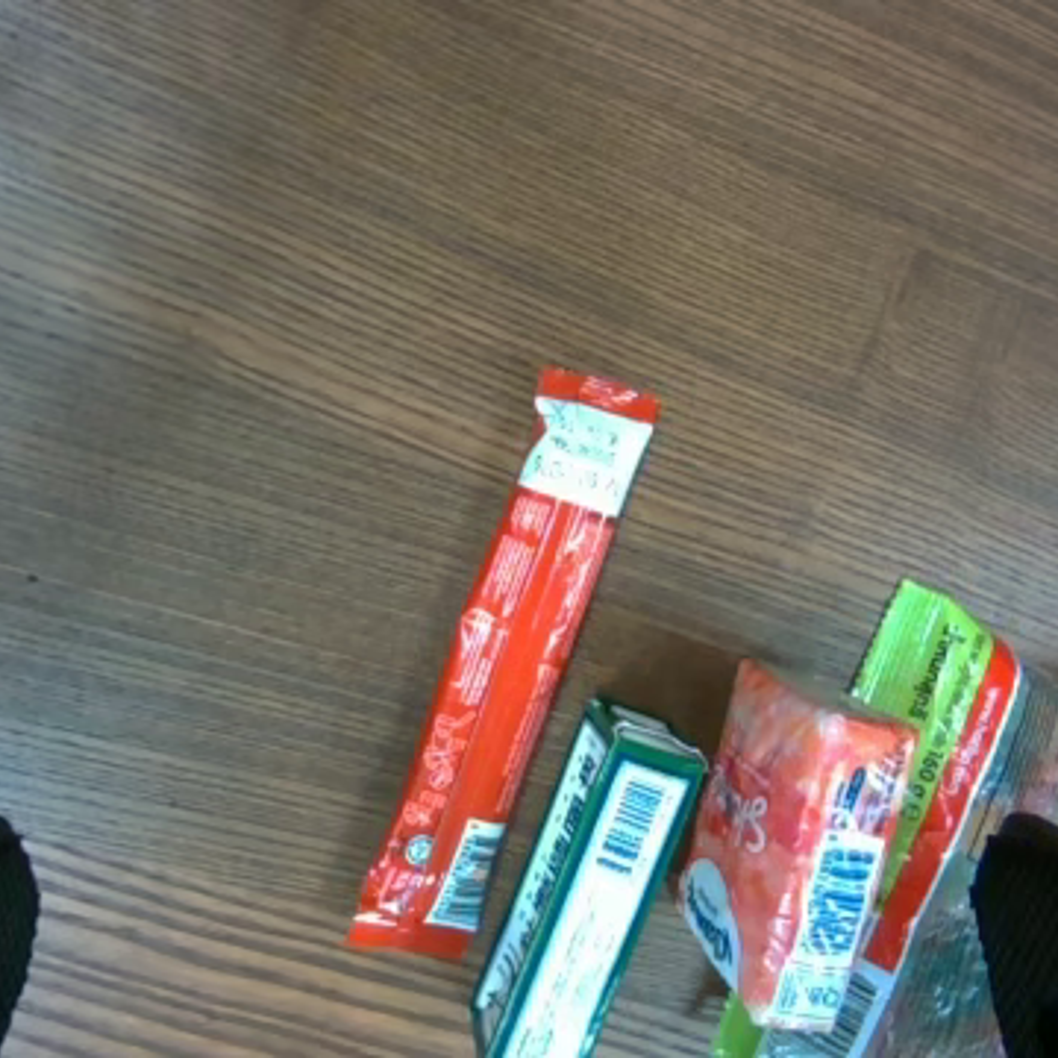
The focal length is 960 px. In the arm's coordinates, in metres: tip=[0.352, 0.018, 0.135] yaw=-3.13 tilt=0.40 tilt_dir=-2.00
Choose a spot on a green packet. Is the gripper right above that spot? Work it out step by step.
Green packet: pixel (621, 803)
Going straight down, the gripper lands at: (403, 608)
Gap right in the image ≈ 0.049 m
Gap up in the image ≈ -0.042 m
Image right, in the arm's axes = (cos(yaw), sin(yaw)) = (cos(-3.13), sin(-3.13)) = (-1.000, -0.012)
Image up, in the arm's axes = (-sin(yaw), cos(yaw)) = (0.012, -1.000)
Move = gap right * image right + gap up * image up = 0.049 * (-1.000, -0.012) + (-0.042) * (0.012, -1.000) = (-0.050, 0.041) m
Goal = tip + move = (0.352, 0.018) + (-0.050, 0.041) = (0.302, 0.059) m
Length of the move = sqrt((-0.050)^2 + 0.041^2) = 0.065 m
Lined up (within 0.02 m)? 0.065 >= 0.02, so no
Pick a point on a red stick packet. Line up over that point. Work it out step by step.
Red stick packet: pixel (518, 627)
Going straight down, the gripper lands at: (403, 608)
Gap right in the image ≈ 0.029 m
Gap up in the image ≈ -0.004 m
Image right, in the arm's axes = (cos(yaw), sin(yaw)) = (cos(-3.13), sin(-3.13)) = (-1.000, -0.012)
Image up, in the arm's axes = (-sin(yaw), cos(yaw)) = (0.012, -1.000)
Move = gap right * image right + gap up * image up = 0.029 * (-1.000, -0.012) + (-0.004) * (0.012, -1.000) = (-0.029, 0.004) m
Goal = tip + move = (0.352, 0.018) + (-0.029, 0.004) = (0.323, 0.022) m
Length of the move = sqrt((-0.029)^2 + 0.004^2) = 0.029 m
Lined up already (within 0.02 m)? 0.029 >= 0.02, so no
